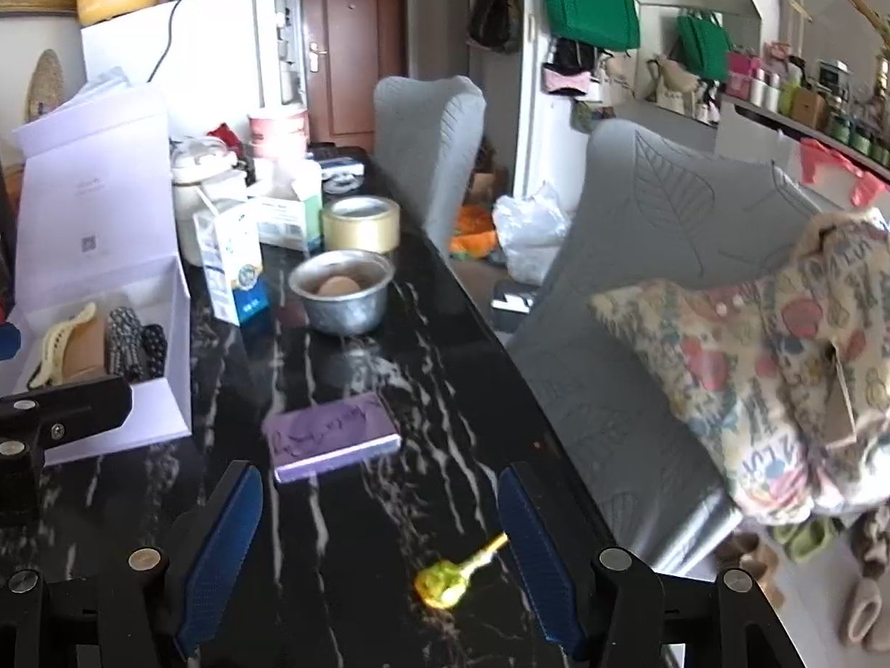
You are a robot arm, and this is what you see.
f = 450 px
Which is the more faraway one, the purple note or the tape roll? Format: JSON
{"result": "tape roll"}
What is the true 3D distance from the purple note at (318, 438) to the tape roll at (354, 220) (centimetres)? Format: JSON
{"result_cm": 32}
